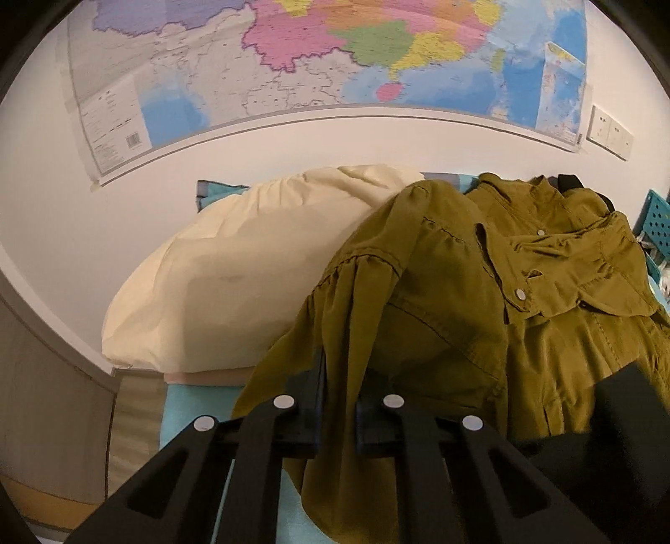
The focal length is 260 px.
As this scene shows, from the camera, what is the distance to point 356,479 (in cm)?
8.5

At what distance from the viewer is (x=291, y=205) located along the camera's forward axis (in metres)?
0.261

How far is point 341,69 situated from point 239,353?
328mm

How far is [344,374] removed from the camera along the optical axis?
98mm

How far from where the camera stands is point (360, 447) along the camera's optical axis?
63 millimetres

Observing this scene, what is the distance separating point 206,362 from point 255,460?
170 millimetres

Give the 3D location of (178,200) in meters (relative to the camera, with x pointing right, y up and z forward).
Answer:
(-0.237, 0.128, 0.327)

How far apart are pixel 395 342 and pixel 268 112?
30.1 centimetres

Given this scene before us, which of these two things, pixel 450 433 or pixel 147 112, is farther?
pixel 147 112

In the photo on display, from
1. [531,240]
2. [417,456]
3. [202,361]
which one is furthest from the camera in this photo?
[531,240]

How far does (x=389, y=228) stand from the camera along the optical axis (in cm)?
15.5

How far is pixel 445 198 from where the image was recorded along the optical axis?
20.0 centimetres

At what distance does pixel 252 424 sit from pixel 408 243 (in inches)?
5.07

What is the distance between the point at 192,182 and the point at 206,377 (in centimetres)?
27.4

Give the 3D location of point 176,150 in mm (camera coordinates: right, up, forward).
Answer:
(-219, 186, 275)

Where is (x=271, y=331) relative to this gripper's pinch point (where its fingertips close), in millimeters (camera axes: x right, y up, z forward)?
(-48, -1, 62)

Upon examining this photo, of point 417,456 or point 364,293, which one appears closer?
point 417,456

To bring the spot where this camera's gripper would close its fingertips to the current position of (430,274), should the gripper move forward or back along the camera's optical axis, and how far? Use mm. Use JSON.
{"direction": "forward", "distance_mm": 35}

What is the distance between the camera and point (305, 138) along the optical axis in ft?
0.989

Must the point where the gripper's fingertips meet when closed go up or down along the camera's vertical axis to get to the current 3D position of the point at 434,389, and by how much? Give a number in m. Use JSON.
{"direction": "down", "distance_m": 0.031}

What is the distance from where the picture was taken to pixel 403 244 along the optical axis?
0.148m

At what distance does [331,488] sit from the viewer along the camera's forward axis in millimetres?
92

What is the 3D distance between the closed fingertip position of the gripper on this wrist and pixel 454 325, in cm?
7.7

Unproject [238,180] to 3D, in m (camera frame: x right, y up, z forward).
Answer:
(-0.135, 0.147, 0.328)

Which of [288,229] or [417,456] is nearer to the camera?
[417,456]

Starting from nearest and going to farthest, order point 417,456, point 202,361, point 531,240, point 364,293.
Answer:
point 417,456 → point 364,293 → point 202,361 → point 531,240
